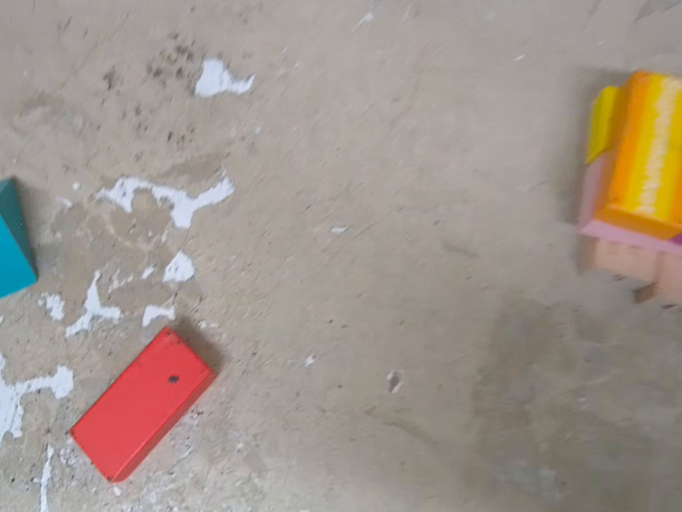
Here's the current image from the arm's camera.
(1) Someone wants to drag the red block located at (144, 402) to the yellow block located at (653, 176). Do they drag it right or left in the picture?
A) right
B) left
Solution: A
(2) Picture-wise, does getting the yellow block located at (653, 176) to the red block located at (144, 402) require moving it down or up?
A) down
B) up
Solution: A
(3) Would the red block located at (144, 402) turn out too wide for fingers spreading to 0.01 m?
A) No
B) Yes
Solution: B
